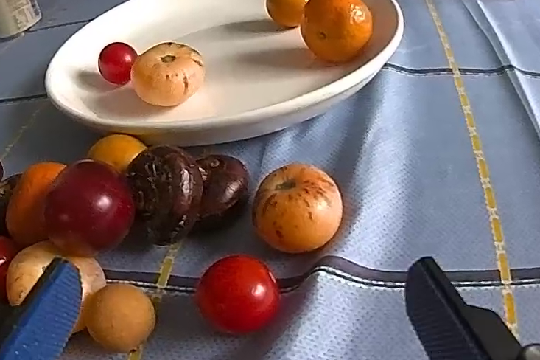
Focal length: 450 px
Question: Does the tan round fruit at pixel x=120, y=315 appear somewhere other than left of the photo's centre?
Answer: No

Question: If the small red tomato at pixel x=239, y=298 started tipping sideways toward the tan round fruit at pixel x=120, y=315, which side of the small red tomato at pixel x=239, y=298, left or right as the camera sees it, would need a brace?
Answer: Left

